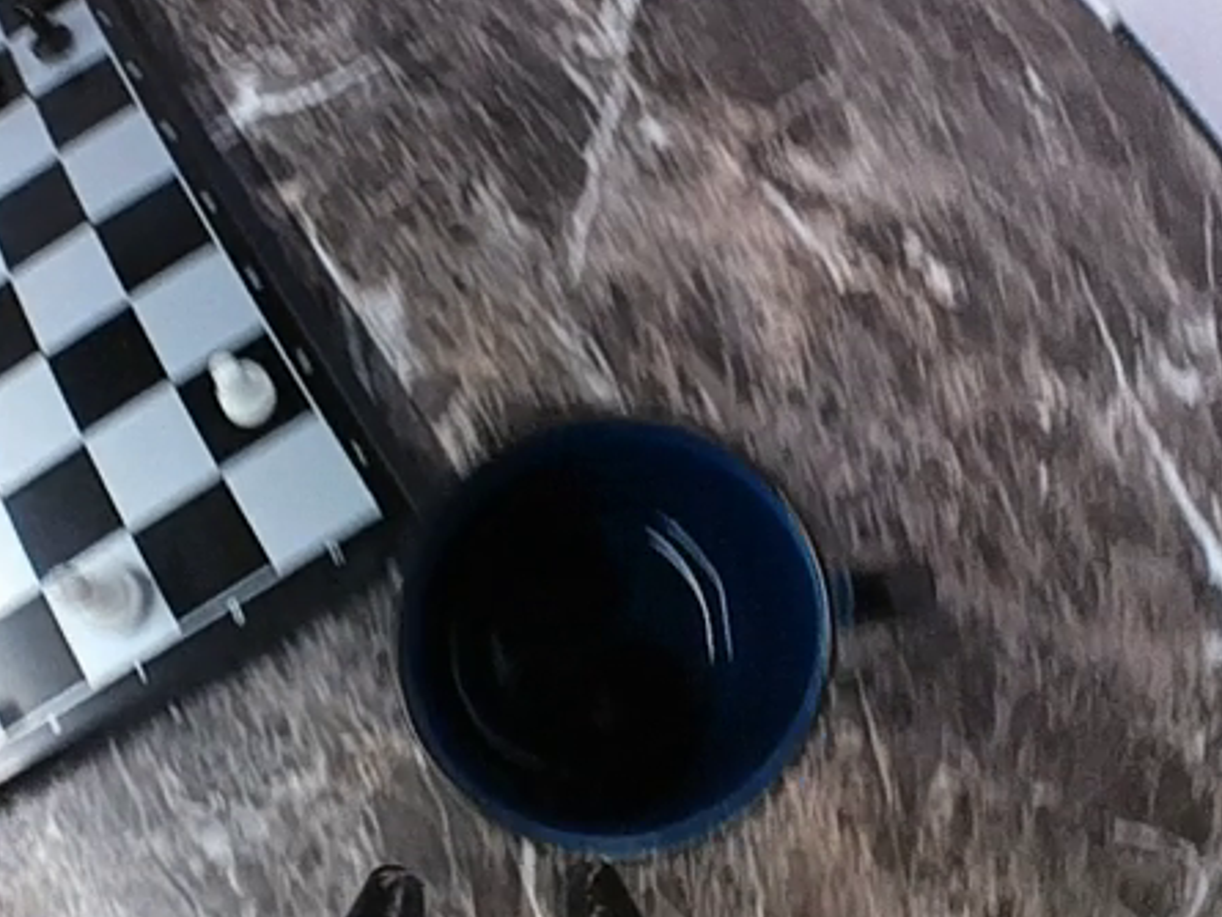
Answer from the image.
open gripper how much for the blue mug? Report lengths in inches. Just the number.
3.3
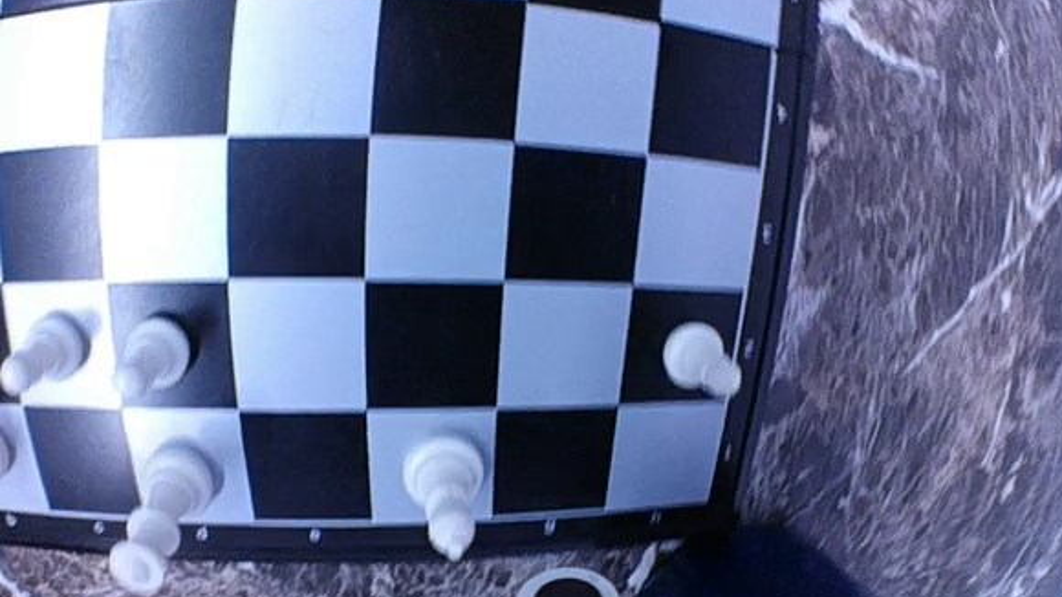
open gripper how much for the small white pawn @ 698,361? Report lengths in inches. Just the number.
0.6
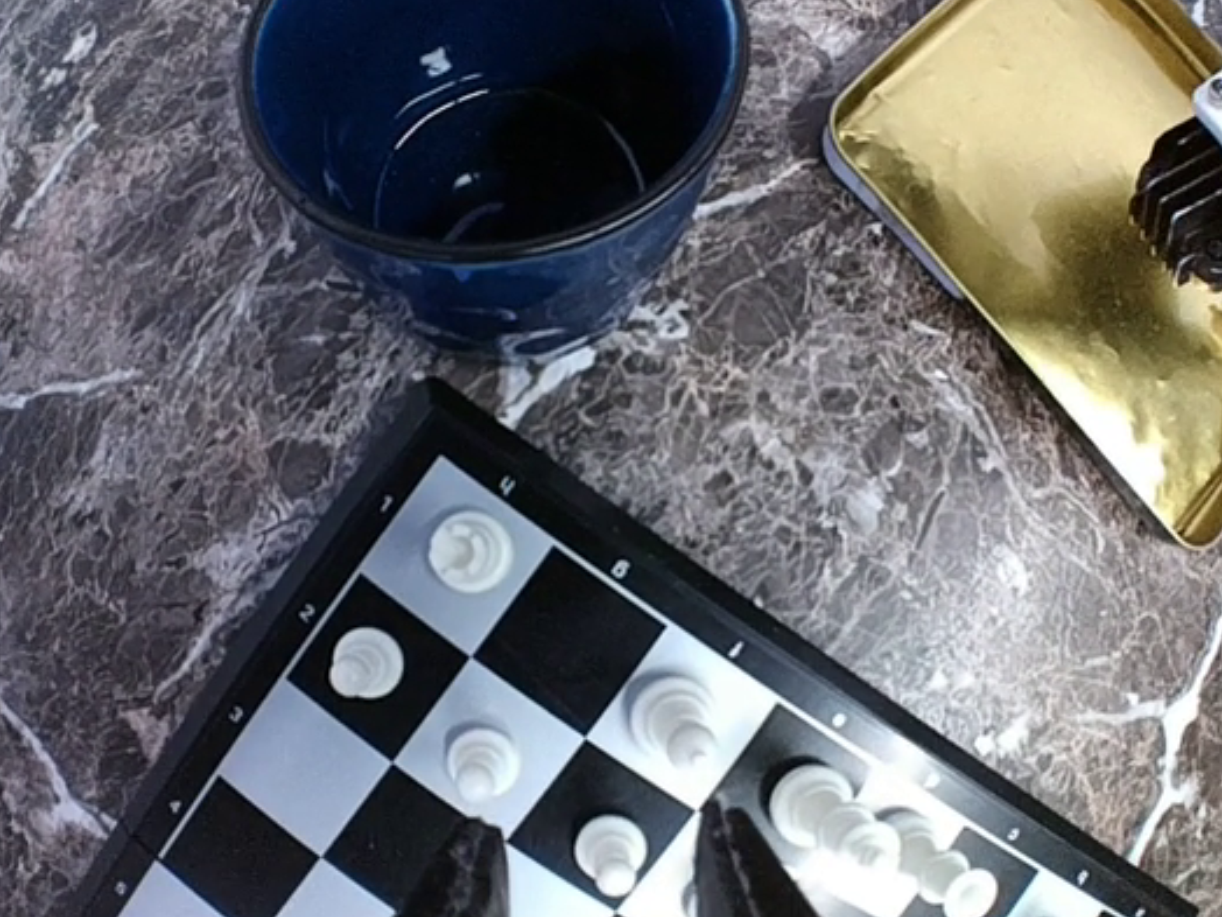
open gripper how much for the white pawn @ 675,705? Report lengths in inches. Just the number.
0.7
